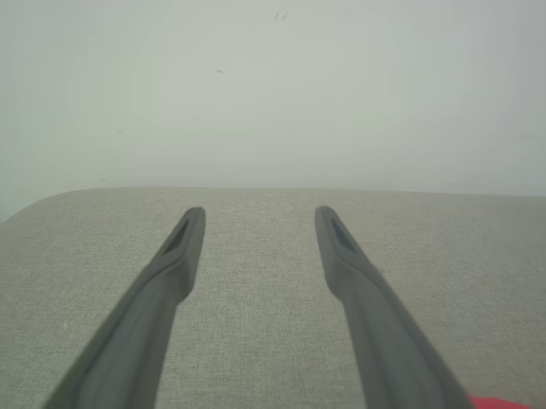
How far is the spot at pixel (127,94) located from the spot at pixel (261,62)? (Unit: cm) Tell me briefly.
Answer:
Straight line: 26.2 cm.
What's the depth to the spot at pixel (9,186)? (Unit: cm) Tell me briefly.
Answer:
Roughly 62.2 cm.
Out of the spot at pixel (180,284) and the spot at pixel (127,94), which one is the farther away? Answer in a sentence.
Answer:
The spot at pixel (127,94) is further.
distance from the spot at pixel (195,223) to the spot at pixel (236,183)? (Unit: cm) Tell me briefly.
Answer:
Around 53.0 cm, point to point.
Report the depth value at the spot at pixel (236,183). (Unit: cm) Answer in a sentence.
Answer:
That's 61.7 cm.
